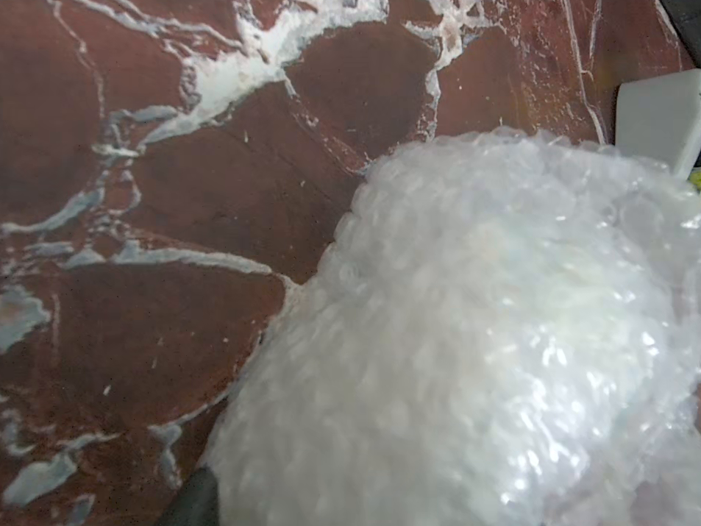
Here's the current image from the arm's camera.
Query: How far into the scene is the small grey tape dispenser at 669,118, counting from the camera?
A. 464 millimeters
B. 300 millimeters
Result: B
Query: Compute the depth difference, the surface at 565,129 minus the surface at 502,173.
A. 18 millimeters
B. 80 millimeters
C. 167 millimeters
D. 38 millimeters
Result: C
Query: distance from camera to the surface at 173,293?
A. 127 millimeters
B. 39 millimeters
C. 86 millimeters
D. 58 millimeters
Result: A
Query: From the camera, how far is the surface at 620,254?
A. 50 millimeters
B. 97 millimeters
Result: B
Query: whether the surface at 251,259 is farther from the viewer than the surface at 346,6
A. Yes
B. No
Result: B
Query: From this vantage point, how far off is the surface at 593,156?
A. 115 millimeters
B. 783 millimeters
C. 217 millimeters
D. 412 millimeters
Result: A
